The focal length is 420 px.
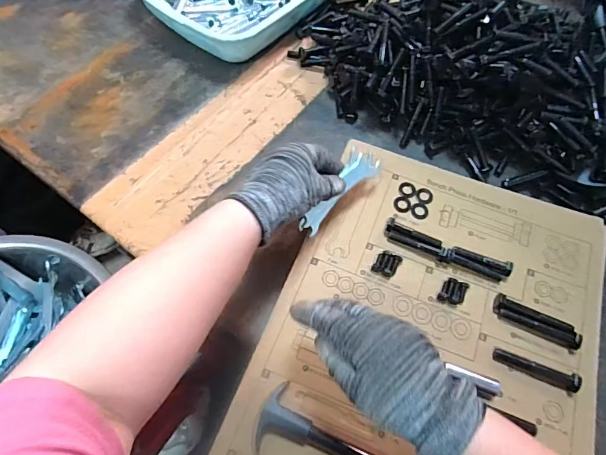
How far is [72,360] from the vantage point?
0.812ft

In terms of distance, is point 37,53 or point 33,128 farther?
point 37,53

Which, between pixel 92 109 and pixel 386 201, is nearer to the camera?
pixel 386 201

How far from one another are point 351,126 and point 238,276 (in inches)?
11.72

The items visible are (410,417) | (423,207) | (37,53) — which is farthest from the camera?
(37,53)

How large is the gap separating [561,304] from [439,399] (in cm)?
23.3

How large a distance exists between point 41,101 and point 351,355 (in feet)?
1.75

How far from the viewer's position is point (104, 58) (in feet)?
1.94

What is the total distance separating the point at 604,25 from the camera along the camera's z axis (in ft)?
1.88

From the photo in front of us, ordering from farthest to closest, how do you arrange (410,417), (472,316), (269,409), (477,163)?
(477,163) → (472,316) → (269,409) → (410,417)

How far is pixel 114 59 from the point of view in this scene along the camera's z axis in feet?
1.94

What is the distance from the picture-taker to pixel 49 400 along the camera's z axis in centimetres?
22.4

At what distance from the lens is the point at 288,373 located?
374 mm

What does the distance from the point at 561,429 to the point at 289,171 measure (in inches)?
12.91

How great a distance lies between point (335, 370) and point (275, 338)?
0.372ft

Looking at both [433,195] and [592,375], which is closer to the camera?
[592,375]

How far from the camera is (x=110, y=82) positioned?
1.881 feet

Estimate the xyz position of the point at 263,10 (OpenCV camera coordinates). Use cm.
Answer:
(-5.5, -30.9, 59.9)

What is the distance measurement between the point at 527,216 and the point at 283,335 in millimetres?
296

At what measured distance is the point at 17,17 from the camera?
0.64 meters

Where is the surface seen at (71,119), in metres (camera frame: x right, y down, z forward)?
(-0.296, -0.138, 0.551)

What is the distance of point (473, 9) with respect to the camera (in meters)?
0.47

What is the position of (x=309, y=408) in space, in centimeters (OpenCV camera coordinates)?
(0.6, 15.7, 36.3)
